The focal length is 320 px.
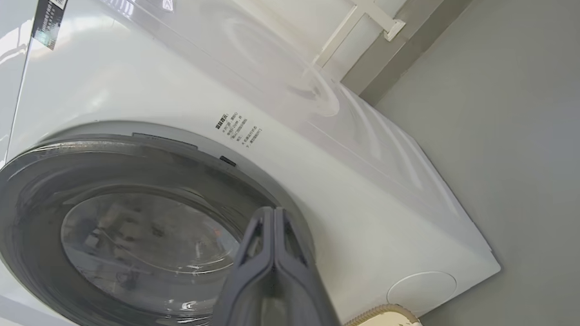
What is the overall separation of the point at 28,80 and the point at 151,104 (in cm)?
13.5

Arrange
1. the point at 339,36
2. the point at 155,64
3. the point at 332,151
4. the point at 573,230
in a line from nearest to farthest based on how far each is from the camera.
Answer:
the point at 155,64 → the point at 332,151 → the point at 573,230 → the point at 339,36

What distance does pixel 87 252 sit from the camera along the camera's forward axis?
1.523ft

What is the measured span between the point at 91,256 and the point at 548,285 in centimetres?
66.2

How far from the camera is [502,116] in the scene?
645 millimetres

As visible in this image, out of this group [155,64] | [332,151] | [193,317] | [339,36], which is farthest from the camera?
[339,36]

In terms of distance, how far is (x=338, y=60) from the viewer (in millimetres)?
1111

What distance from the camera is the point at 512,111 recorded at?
0.634 m

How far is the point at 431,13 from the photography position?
92.1 cm

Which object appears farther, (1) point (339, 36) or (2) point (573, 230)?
(1) point (339, 36)

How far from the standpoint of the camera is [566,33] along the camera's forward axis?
61.3 centimetres

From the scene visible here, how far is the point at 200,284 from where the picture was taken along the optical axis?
539mm

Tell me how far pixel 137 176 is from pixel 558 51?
29.83 inches

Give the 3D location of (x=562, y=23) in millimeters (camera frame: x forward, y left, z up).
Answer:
(632, -530, 272)

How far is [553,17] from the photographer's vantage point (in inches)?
25.89

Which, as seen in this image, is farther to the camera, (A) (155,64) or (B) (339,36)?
(B) (339,36)

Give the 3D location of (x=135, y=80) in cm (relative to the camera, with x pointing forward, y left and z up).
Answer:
(31.3, 15.9, 8.6)

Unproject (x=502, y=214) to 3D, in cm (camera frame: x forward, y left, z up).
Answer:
(54.1, -34.9, -8.6)

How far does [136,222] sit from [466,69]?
2.654 feet

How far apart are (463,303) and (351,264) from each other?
0.209m

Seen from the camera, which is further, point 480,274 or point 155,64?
point 480,274

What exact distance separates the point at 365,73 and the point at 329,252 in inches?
29.89

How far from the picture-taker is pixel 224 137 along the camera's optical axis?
1.146 feet
